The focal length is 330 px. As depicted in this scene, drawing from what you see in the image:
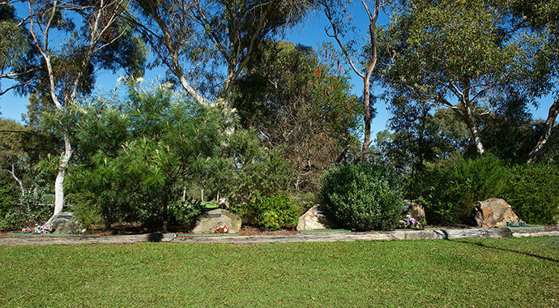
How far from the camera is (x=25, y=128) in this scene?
2547 centimetres

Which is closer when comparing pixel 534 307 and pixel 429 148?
pixel 534 307

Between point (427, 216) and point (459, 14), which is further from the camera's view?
point (459, 14)

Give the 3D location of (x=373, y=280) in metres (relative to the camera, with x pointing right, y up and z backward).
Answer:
(1.29, -1.72, -4.56)

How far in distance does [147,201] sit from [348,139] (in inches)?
387

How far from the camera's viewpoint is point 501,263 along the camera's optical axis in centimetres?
531

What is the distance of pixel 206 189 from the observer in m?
8.91

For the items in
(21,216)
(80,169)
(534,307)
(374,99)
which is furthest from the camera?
(374,99)

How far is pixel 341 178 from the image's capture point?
852 cm

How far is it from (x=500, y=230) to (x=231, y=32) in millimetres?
11981

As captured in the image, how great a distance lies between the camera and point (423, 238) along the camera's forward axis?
755cm

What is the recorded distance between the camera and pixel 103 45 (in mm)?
14336

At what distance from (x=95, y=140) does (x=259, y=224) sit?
4.20m

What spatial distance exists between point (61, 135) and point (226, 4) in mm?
8506

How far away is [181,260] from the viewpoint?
5.65 metres

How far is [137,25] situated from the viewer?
46.9 ft

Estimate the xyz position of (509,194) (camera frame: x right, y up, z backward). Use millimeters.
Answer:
(6268, -1113, -9078)

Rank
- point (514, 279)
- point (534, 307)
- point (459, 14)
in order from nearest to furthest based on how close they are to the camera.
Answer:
point (534, 307) < point (514, 279) < point (459, 14)

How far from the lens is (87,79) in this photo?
15578 millimetres

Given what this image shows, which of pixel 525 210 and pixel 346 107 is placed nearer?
pixel 525 210

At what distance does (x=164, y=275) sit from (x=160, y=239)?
2.64 metres

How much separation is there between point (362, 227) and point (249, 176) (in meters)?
3.05

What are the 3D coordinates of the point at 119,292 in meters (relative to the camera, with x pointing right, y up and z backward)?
(-1.97, -1.70, -4.12)
